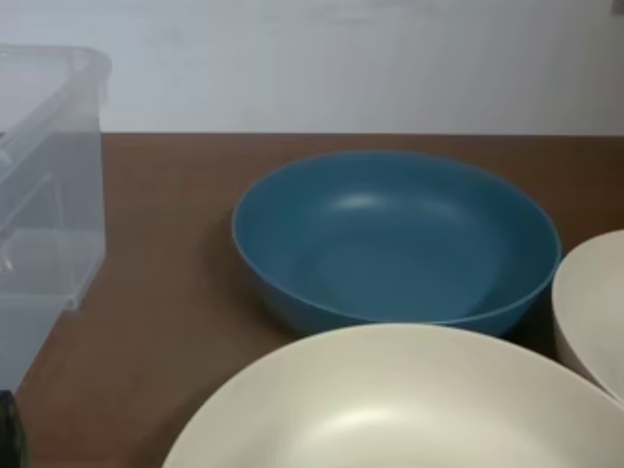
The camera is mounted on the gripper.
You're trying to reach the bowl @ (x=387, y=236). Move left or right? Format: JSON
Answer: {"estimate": "right"}
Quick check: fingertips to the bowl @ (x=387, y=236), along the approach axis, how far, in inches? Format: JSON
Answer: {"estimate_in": 12.9}
